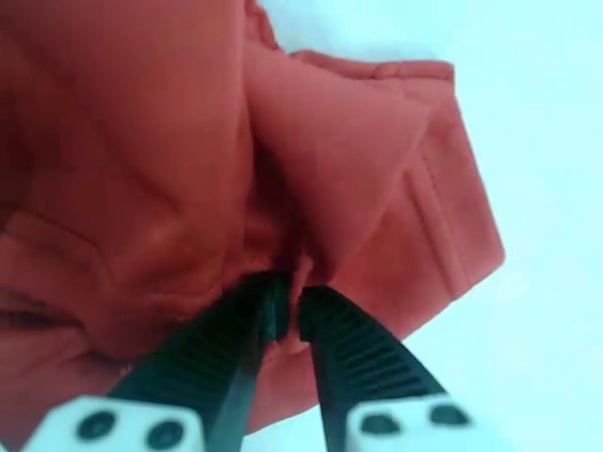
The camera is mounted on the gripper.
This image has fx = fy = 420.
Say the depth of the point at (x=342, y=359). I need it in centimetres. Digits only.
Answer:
9.5
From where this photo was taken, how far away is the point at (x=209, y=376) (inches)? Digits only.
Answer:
3.4
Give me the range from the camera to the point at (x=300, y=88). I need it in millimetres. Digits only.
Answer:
94
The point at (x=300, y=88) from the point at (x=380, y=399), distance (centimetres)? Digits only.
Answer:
6.7
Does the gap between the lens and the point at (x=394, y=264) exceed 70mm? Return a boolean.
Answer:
True
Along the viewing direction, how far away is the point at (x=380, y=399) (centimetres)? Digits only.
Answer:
8.3
